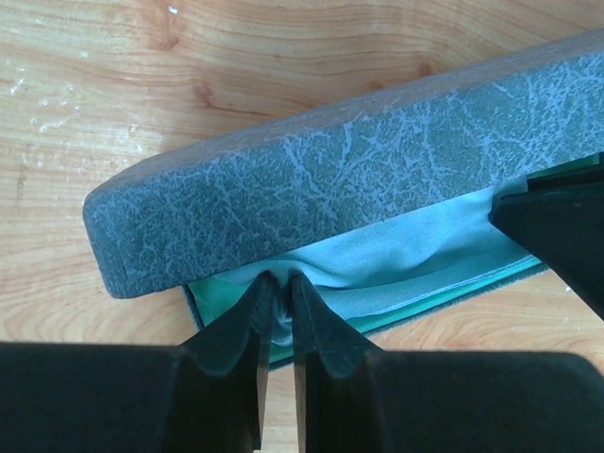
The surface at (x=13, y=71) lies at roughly 4.7 in from the camera.
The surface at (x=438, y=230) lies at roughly 6.2 in from the camera.
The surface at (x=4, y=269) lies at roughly 5.2 in from the camera.
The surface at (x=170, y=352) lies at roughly 1.4 in from the camera.
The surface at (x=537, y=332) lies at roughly 7.6 in from the camera.
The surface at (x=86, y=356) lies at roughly 1.3 in from the camera.
